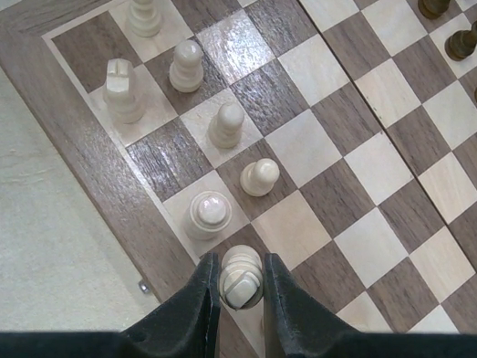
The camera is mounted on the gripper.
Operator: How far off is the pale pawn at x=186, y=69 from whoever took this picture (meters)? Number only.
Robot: 0.174
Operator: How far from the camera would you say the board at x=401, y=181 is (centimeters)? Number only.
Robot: 20.9
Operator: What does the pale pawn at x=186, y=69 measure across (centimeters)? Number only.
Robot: 1.4
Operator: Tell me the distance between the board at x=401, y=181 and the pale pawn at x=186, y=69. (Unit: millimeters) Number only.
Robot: 123
